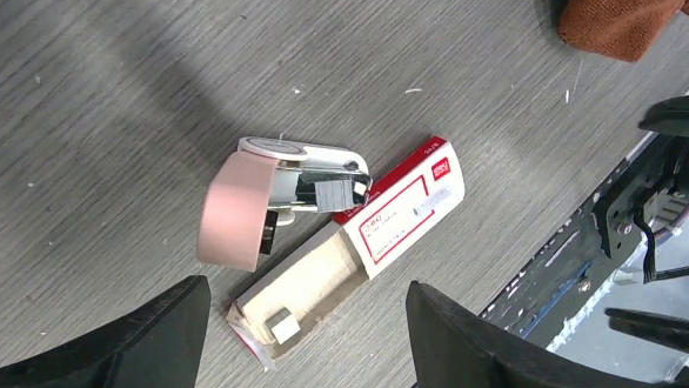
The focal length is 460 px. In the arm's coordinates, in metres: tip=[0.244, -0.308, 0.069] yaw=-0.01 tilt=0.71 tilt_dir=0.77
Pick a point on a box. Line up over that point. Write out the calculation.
Box: pixel (291, 301)
Spot straight below the gripper: (239, 229)
Error right in the picture ≈ 0.023 m
Error up in the picture ≈ -0.042 m
Picture right, in the arm's axes = (cos(yaw), sin(yaw)) = (cos(-0.01), sin(-0.01)) = (1.000, -0.010)
Picture up, in the arm's axes = (-sin(yaw), cos(yaw)) = (0.010, 1.000)
Move = error right · picture right + error up · picture up = 0.023 · (1.000, -0.010) + (-0.042) · (0.010, 1.000) = (0.023, -0.042) m
Target = tip + move = (0.244, -0.308) + (0.023, -0.042) = (0.267, -0.350) m
Length of the move = √(0.023² + (-0.042)²) = 0.048 m
Lined up already (within 0.02 m)? 0.048 ≥ 0.02, so no
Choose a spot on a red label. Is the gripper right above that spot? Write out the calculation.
Red label: pixel (442, 167)
Spot straight below the gripper: (239, 229)
Error right in the picture ≈ 0.101 m
Error up in the picture ≈ 0.016 m
Picture right, in the arm's axes = (cos(yaw), sin(yaw)) = (cos(-0.01), sin(-0.01)) = (1.000, -0.010)
Picture up, in the arm's axes = (-sin(yaw), cos(yaw)) = (0.010, 1.000)
Move = error right · picture right + error up · picture up = 0.101 · (1.000, -0.010) + 0.016 · (0.010, 1.000) = (0.101, 0.015) m
Target = tip + move = (0.244, -0.308) + (0.101, 0.015) = (0.345, -0.293) m
Length of the move = √(0.101² + 0.015²) = 0.102 m
Lined up (within 0.02 m)? 0.102 ≥ 0.02, so no
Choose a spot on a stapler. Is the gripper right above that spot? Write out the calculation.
Stapler: pixel (329, 181)
Spot straight below the gripper: (239, 229)
Error right in the picture ≈ 0.032 m
Error up in the picture ≈ 0.020 m
Picture right, in the arm's axes = (cos(yaw), sin(yaw)) = (cos(-0.01), sin(-0.01)) = (1.000, -0.010)
Picture up, in the arm's axes = (-sin(yaw), cos(yaw)) = (0.010, 1.000)
Move = error right · picture right + error up · picture up = 0.032 · (1.000, -0.010) + 0.020 · (0.010, 1.000) = (0.032, 0.020) m
Target = tip + move = (0.244, -0.308) + (0.032, 0.020) = (0.276, -0.288) m
Length of the move = √(0.032² + 0.020²) = 0.038 m
Lined up (within 0.02 m)? 0.038 ≥ 0.02, so no
